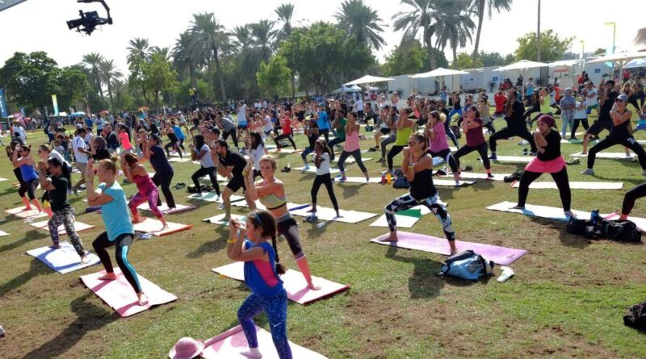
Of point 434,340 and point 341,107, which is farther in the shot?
point 341,107

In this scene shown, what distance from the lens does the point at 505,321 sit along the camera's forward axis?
497cm

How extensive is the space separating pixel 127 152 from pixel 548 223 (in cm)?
762

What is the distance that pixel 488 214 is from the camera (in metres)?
8.79

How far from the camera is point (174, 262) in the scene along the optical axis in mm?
7809

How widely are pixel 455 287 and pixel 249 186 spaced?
2.89 metres

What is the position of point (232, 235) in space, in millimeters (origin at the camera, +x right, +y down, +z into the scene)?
(-757, 469, 4016)

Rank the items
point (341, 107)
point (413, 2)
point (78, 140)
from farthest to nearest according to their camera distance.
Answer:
point (413, 2), point (341, 107), point (78, 140)

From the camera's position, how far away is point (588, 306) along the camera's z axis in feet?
16.7

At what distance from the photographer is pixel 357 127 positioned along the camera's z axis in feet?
41.2

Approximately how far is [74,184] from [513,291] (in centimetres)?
1568

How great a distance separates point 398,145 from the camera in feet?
41.7

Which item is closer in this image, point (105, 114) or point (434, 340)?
point (434, 340)

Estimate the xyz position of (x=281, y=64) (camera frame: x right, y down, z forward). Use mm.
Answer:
(-4138, -11409, 47500)

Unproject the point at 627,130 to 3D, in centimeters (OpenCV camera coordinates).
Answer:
(653, -106, 1025)

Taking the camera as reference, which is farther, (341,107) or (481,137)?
(341,107)

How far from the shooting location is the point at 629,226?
687 cm

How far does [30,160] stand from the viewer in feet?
36.3

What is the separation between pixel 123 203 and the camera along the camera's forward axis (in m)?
6.24

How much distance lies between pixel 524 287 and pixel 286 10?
2366 inches

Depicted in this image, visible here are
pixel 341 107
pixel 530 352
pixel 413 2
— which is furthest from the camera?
pixel 413 2

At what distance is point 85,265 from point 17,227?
4.69 m

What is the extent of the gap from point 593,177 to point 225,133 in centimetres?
1415
